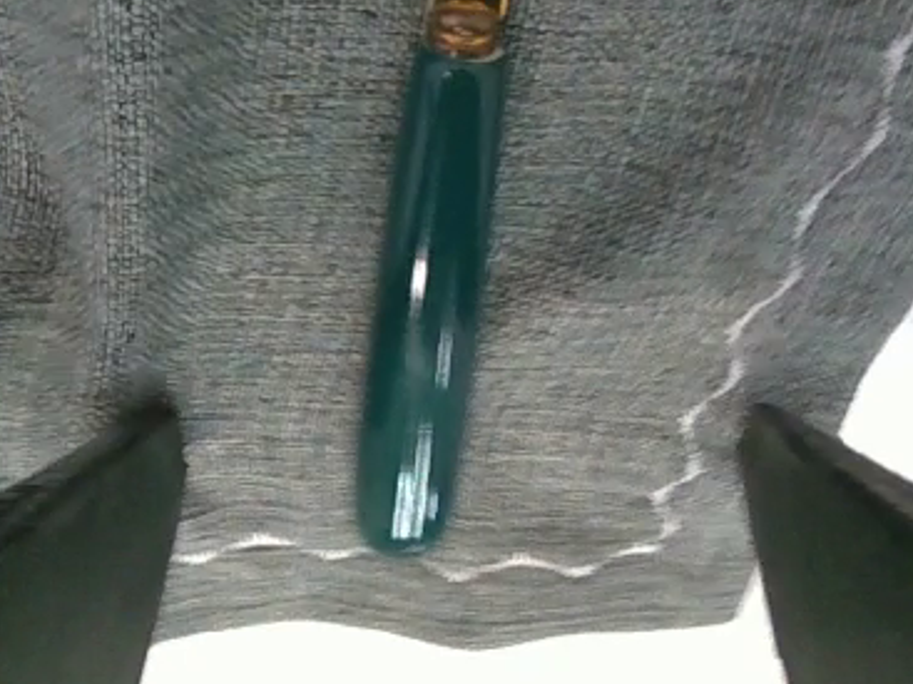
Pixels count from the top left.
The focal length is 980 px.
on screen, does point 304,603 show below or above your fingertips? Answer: In the image, point 304,603 is below the fingertips.
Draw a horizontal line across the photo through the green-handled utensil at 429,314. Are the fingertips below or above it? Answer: The fingertips appear below the green-handled utensil at 429,314 in the photo.
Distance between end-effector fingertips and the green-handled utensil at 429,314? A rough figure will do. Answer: Estimated at 0.03 meters.
